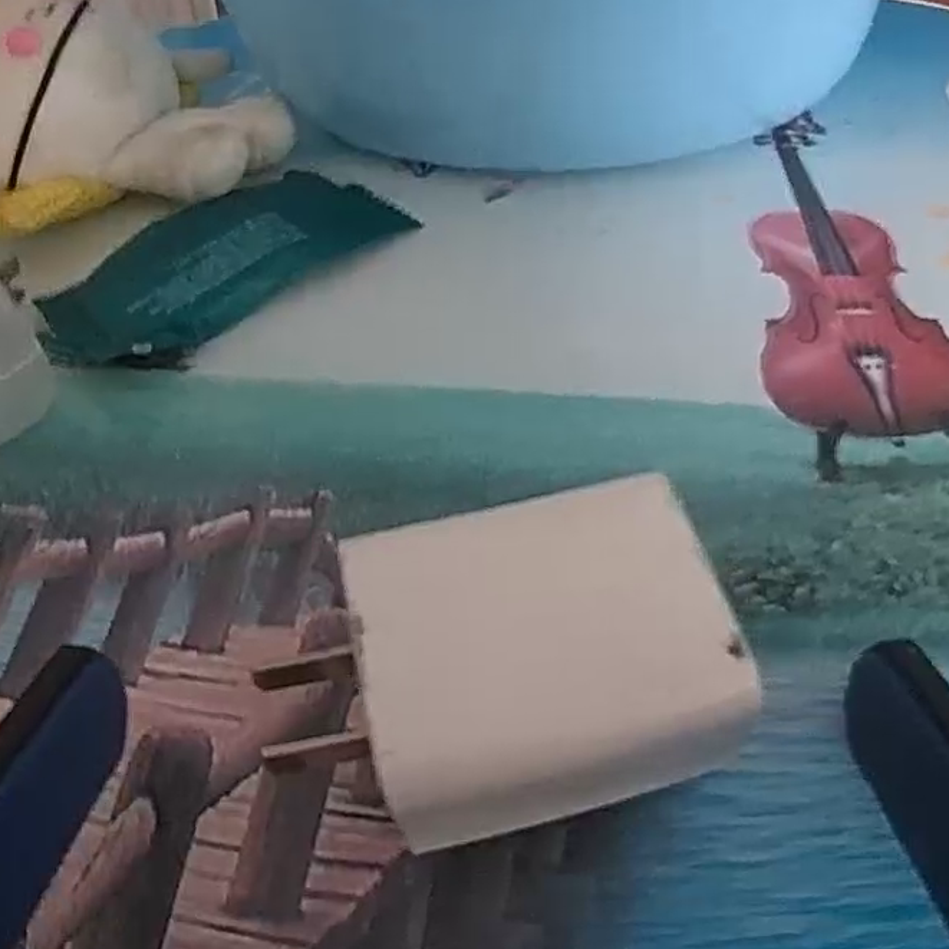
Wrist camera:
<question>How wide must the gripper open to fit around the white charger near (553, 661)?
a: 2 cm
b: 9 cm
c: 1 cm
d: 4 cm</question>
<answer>d</answer>
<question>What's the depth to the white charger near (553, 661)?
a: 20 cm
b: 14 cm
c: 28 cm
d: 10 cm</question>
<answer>d</answer>
